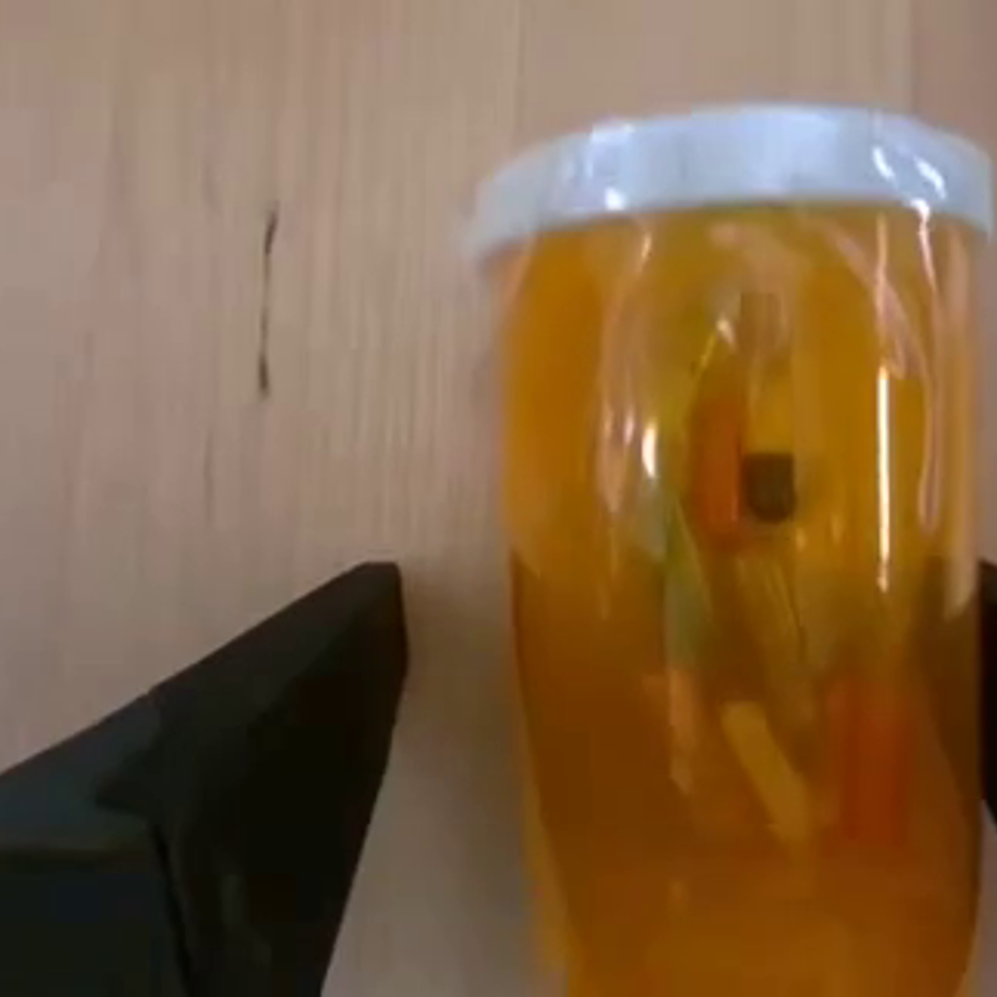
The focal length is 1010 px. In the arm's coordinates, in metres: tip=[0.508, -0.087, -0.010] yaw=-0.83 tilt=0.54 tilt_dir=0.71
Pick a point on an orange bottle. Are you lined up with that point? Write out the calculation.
Orange bottle: at (733, 554)
Where the gripper would land: (686, 613)
Error right in the picture ≈ 0.001 m
Error up in the picture ≈ 0.004 m
Picture right, in the arm's axes = (cos(yaw), sin(yaw)) = (cos(-0.83), sin(-0.83)) = (0.675, -0.738)
Picture up, in the arm's axes = (-sin(yaw), cos(yaw)) = (0.738, 0.675)
Move = error right · picture right + error up · picture up = 0.001 · (0.675, -0.738) + 0.004 · (0.738, 0.675) = (0.004, 0.002) m
Target = tip + move = (0.508, -0.087) + (0.004, 0.002) = (0.512, -0.085) m
Length of the move = √(0.004² + 0.002²) = 0.004 m
Lined up (within 0.02 m)? 0.004 < 0.02, so yes
